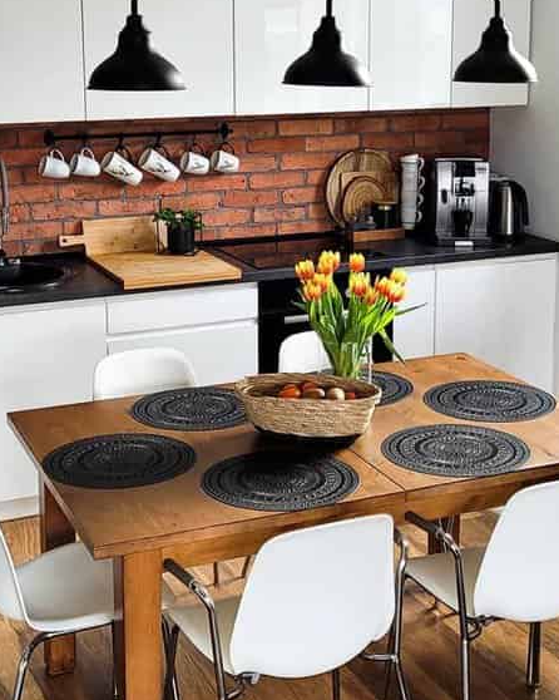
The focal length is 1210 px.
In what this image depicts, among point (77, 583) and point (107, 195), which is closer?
point (77, 583)

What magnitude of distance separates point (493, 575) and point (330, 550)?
0.47 meters

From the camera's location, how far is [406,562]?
3.15 m

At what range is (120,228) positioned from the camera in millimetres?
4948

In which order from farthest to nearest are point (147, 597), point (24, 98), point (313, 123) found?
point (313, 123), point (24, 98), point (147, 597)

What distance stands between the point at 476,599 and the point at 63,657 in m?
1.32

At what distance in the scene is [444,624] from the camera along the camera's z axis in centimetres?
381

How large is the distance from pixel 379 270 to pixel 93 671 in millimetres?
1967

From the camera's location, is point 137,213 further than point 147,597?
Yes

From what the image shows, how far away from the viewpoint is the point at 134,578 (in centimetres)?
269

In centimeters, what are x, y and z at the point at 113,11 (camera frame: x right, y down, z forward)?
(-61, -123, 437)

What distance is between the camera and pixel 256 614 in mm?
2557

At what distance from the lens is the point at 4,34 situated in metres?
4.24

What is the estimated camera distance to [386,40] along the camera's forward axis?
4.86 m

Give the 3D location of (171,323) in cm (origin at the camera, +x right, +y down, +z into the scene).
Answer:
(-40, -10, 450)

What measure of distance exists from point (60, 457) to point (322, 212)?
8.33 ft

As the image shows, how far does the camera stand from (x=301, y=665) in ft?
8.75

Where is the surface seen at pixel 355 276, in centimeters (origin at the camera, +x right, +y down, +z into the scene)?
(20, -19, 315)

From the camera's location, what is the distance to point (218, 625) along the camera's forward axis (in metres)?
2.88

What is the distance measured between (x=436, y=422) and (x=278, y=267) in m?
1.53

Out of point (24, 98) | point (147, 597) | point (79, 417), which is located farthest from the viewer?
point (24, 98)

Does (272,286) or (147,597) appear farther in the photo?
(272,286)

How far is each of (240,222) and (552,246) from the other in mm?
1345
